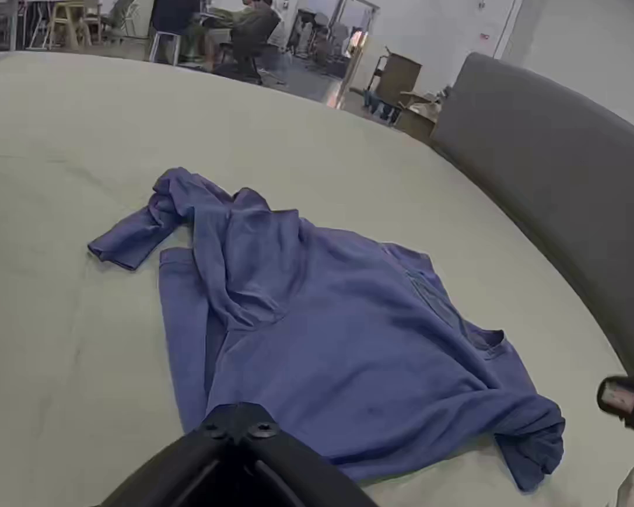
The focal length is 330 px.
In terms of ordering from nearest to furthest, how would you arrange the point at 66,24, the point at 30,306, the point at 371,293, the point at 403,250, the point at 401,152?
the point at 30,306 → the point at 371,293 → the point at 403,250 → the point at 401,152 → the point at 66,24

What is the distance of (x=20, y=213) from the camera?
242 mm

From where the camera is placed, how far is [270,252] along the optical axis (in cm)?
32.7

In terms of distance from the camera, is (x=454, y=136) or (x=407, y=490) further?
(x=454, y=136)

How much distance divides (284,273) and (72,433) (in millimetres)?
227

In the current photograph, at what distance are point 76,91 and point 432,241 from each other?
2.660 feet

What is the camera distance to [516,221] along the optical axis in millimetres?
1044

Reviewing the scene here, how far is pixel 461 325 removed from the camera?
38.1cm

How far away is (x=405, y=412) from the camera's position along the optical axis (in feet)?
0.81

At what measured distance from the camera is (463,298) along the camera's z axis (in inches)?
18.45

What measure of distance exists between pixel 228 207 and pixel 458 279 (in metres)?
0.38

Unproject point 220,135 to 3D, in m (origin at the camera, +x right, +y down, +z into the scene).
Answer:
(-0.174, -0.226, 0.586)

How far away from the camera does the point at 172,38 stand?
9.916 ft

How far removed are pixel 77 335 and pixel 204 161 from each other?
0.35 meters

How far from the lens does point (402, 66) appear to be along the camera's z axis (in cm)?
492.5

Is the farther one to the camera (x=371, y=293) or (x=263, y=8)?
(x=263, y=8)

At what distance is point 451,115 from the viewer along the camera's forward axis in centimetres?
137.5

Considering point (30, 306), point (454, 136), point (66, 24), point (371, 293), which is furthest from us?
point (66, 24)

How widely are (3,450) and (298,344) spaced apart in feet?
0.74

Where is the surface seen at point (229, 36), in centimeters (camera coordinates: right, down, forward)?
(-91.2, -265.3, 339.2)

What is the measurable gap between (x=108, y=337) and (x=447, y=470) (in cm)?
29.6

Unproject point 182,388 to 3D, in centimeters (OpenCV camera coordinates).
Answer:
(-8.7, 9.3, 19.9)

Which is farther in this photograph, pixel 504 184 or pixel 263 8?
pixel 263 8
